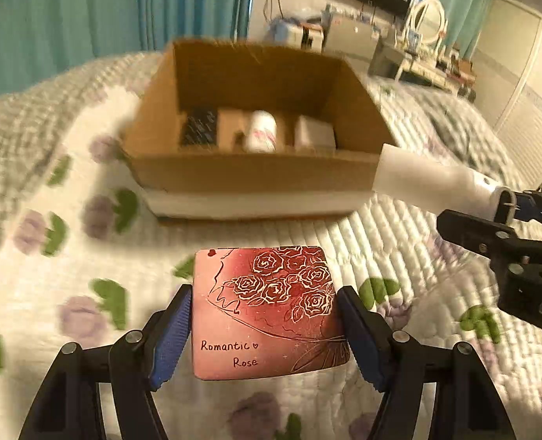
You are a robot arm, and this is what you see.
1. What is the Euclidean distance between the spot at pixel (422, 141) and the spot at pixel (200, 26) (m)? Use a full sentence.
The direct distance between the spot at pixel (422, 141) and the spot at pixel (200, 26) works out to 2.062 m.
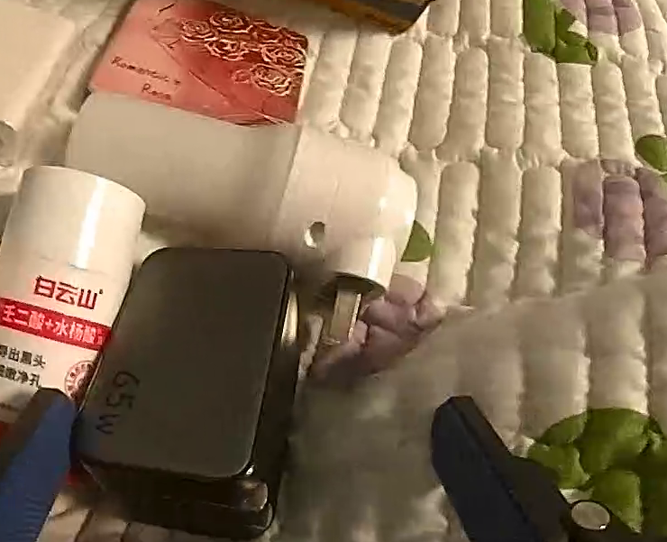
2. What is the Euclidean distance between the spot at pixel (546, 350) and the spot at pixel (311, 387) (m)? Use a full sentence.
The direct distance between the spot at pixel (546, 350) and the spot at pixel (311, 387) works out to 0.070 m.
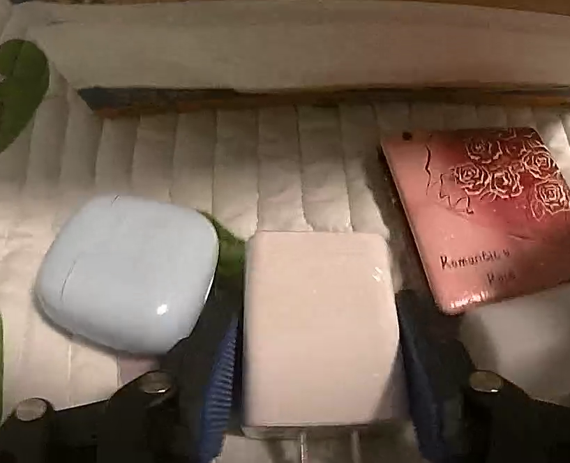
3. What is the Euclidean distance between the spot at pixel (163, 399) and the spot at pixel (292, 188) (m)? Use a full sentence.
The direct distance between the spot at pixel (163, 399) and the spot at pixel (292, 188) works out to 0.083 m.
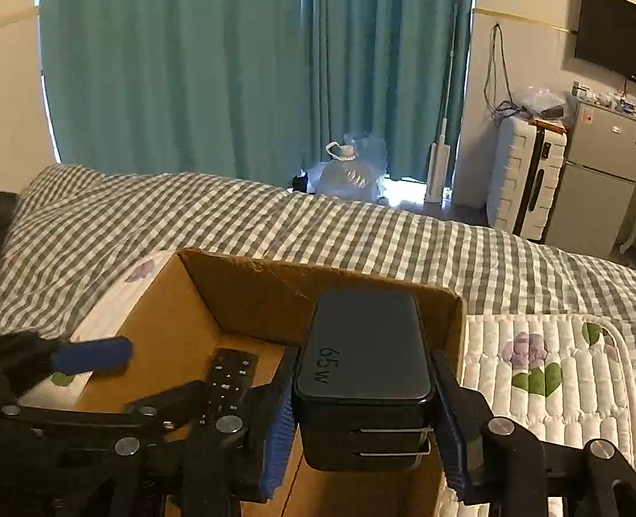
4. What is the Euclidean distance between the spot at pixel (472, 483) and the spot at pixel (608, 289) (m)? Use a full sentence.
The direct distance between the spot at pixel (472, 483) and the spot at pixel (608, 289) works out to 0.376 m.
